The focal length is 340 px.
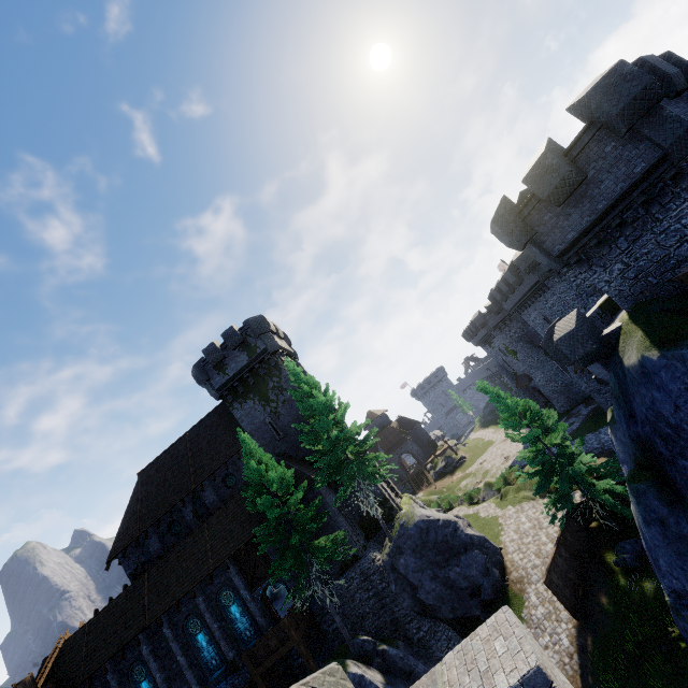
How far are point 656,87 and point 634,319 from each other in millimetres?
7646

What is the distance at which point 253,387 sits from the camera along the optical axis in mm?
29750

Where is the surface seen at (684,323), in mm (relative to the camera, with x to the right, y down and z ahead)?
(11034, -680, 11156)

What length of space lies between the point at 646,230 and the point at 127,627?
38.0 meters

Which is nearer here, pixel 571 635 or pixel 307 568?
pixel 571 635

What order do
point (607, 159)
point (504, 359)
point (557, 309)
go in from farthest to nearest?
point (504, 359), point (557, 309), point (607, 159)

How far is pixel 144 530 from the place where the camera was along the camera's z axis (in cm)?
2822

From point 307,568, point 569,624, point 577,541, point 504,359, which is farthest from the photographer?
point 504,359

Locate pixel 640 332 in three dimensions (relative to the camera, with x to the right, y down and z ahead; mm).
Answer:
(10890, -415, 12648)

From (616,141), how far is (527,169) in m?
3.04

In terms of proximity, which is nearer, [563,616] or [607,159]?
[607,159]

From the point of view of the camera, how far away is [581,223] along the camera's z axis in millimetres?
13602

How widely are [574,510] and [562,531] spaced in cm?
228

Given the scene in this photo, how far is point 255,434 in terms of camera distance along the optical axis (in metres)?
28.9

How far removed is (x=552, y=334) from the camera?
18.8 m

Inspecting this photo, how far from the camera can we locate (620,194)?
1223cm

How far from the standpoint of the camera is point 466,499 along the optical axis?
35.3m

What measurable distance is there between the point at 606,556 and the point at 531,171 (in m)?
20.0

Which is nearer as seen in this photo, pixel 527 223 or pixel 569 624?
pixel 527 223

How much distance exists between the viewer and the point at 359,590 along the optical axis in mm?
21984

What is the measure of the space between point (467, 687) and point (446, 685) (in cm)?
32

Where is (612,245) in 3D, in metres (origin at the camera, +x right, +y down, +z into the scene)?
(10.59, -3.88, 13.59)

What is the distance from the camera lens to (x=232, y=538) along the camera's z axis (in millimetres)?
24516
